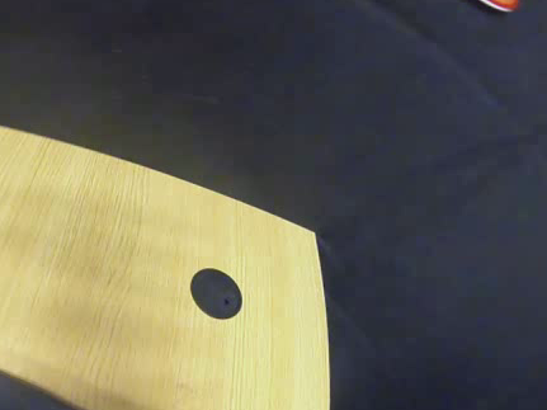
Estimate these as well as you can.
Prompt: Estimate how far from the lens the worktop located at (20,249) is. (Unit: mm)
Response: 254 millimeters

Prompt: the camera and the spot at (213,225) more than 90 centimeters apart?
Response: No

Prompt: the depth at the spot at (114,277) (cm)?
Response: 29.1 centimeters

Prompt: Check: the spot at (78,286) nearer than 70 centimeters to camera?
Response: Yes

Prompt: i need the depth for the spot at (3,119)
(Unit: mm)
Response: 342 millimeters

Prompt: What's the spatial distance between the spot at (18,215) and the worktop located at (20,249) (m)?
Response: 0.038 meters

